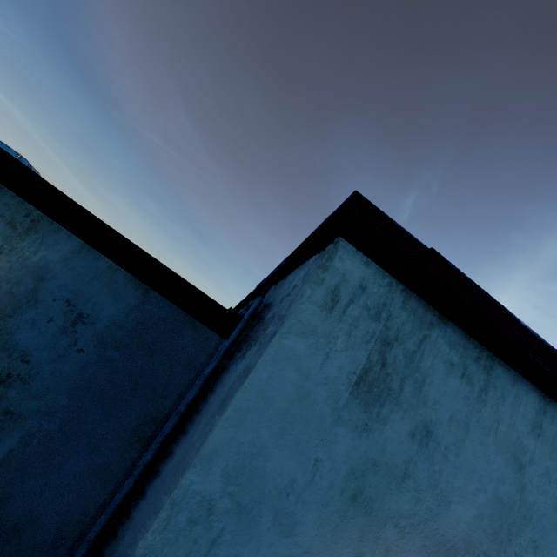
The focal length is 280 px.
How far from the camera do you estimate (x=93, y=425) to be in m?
2.47

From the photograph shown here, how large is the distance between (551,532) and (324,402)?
1.59 metres

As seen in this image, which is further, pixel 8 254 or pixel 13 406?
pixel 8 254

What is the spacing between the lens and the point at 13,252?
8.48ft

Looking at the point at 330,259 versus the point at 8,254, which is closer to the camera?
the point at 330,259

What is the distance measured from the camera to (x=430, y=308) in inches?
67.7

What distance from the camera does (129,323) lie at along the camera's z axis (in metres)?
2.71

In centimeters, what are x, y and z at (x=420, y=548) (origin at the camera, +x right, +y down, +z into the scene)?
(72, 136, 140)

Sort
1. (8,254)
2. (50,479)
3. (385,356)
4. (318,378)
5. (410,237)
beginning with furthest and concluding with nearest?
(8,254) → (50,479) → (410,237) → (385,356) → (318,378)

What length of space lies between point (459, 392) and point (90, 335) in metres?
2.99

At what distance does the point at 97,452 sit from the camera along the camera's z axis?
8.00ft

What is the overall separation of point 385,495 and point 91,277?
2917 mm

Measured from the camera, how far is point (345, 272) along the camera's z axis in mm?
1620

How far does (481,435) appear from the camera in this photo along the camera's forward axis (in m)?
1.63

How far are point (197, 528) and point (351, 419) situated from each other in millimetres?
836

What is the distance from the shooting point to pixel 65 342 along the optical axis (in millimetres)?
2545

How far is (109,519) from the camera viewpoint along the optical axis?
1.77 metres

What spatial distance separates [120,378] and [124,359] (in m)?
0.17

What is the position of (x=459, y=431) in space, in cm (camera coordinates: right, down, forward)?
(104, 88, 160)

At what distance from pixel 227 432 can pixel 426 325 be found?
127cm

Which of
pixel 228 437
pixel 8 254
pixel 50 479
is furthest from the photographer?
pixel 8 254

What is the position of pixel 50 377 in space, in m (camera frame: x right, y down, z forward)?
(-2.01, 0.87, 2.46)

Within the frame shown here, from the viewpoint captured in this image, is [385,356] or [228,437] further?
[385,356]
